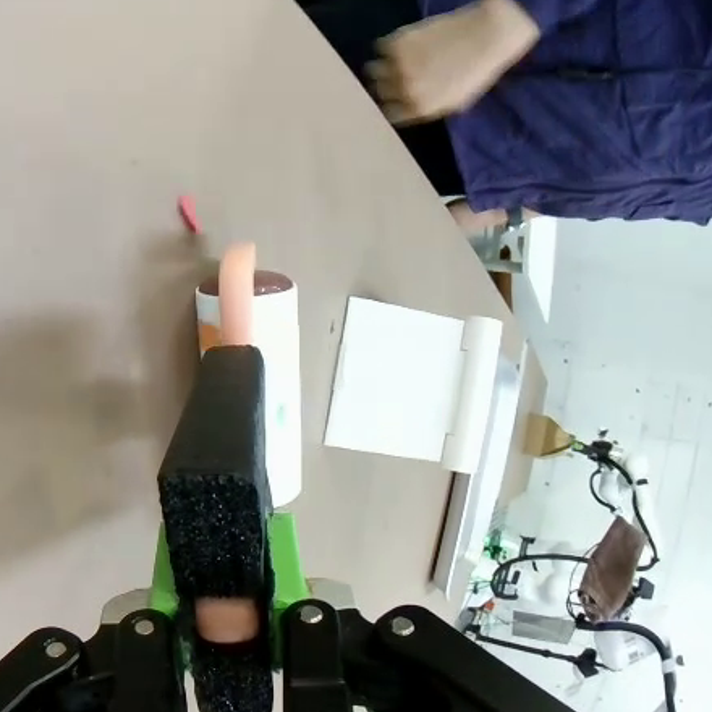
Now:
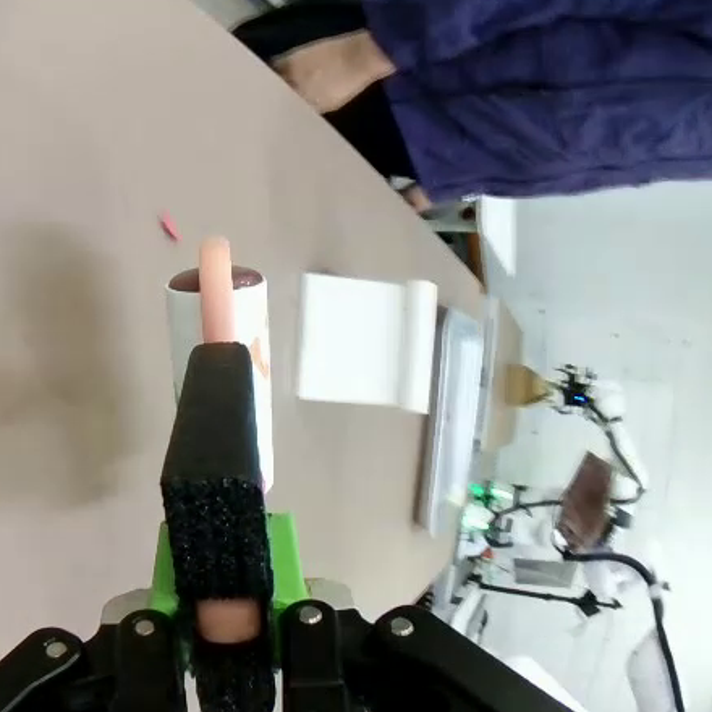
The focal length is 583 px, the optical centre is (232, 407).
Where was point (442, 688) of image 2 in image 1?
on the gripper
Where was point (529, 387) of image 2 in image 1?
[550, 438]
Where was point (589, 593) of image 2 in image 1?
[587, 651]
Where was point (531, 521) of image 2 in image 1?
[538, 576]
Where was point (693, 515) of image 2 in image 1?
[699, 581]
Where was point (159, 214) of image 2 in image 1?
[179, 196]
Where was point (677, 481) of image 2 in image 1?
[686, 545]
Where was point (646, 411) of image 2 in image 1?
[662, 473]
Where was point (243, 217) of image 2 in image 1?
[281, 216]
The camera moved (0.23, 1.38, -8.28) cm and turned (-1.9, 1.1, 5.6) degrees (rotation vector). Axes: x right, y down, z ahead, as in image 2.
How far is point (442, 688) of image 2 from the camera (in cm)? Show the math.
Match in image 1: it moves with the camera, so can't triangulate
Depth ≈ 8.8 cm
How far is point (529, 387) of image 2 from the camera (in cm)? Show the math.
Match in image 1: (550, 438)
Lens distortion: too large to triangulate
Depth ≈ 239.5 cm
